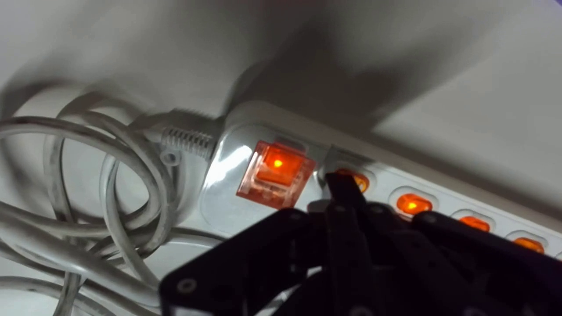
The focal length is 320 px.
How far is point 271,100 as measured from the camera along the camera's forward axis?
195mm

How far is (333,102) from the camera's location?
7.76 inches

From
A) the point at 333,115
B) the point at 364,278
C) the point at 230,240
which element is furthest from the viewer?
the point at 333,115

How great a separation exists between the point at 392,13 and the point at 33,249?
20.3cm

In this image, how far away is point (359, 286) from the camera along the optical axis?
0.253ft

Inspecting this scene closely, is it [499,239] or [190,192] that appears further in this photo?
[190,192]

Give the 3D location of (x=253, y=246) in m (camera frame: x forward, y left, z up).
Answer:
(0.102, 0.009, -0.028)

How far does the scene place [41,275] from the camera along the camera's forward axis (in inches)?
9.08

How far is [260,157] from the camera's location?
0.168 metres

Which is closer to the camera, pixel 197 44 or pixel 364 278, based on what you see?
pixel 364 278

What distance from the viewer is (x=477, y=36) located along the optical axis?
184 mm

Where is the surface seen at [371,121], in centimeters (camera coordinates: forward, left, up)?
(20.3, -5.6, 2.4)

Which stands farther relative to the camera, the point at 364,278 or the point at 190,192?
the point at 190,192

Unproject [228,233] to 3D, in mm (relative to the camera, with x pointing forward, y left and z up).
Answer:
(193, 32, -45)

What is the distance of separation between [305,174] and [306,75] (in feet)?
0.197

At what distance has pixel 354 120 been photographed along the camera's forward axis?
202 millimetres

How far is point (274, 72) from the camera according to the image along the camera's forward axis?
0.188 m

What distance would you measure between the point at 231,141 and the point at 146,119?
66 millimetres

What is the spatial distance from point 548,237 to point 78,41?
11.91 inches

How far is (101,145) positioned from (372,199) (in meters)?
0.155

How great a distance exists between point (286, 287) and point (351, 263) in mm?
38

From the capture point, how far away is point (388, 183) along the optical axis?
0.594ft

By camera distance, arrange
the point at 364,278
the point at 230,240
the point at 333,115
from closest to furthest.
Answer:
1. the point at 364,278
2. the point at 230,240
3. the point at 333,115
